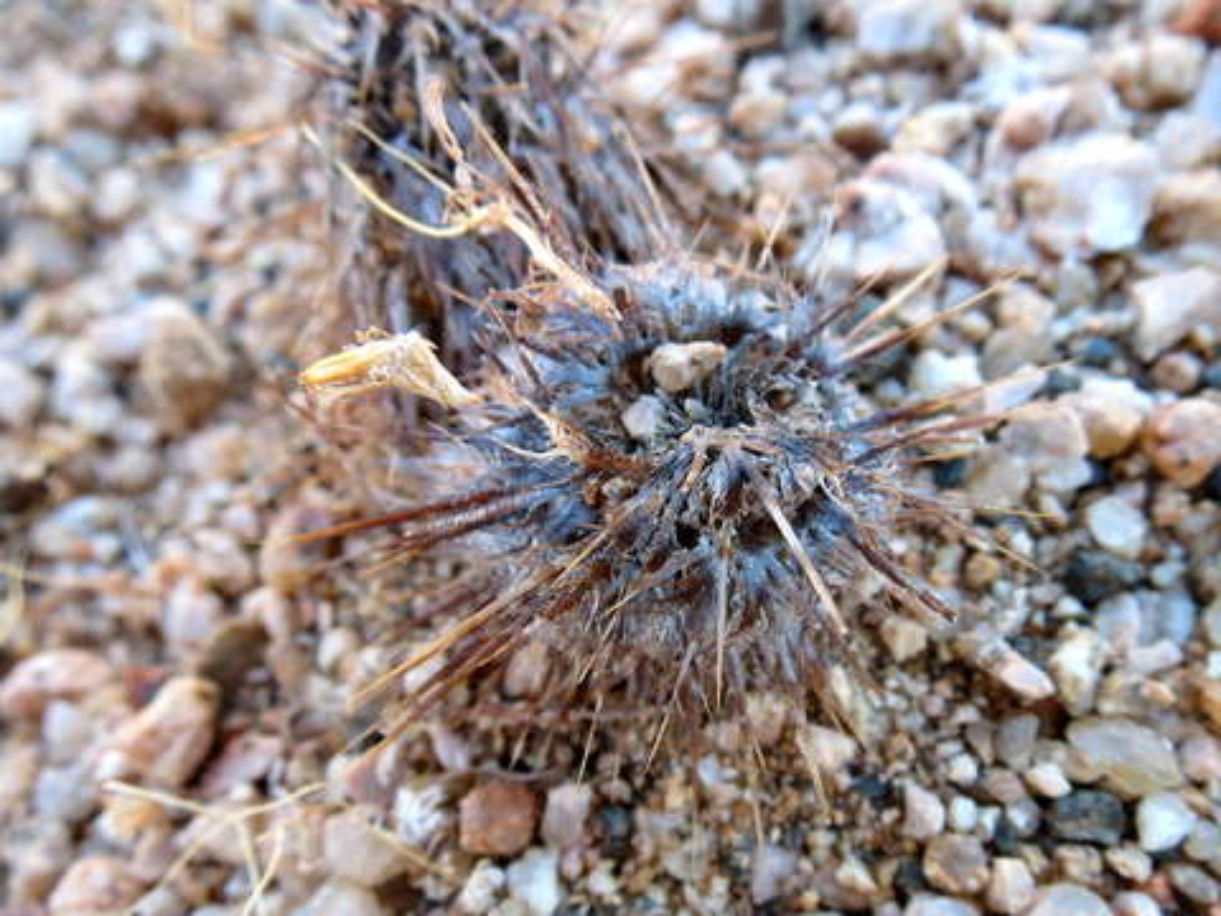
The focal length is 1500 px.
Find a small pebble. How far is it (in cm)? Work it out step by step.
Position in the image: (1089, 192)
Edges: (1026, 207), (1158, 174)
Size in the image = √((1158 - 1026)² + (207 - 174)²) = 136 px
Actual size ≈ 1.0 cm
Depth = focal length · actual size / size in the image = 1500 · 1.0 / 136 = 11.0 cm
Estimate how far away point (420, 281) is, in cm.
10.4
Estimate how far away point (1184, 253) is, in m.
0.109
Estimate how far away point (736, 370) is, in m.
0.091
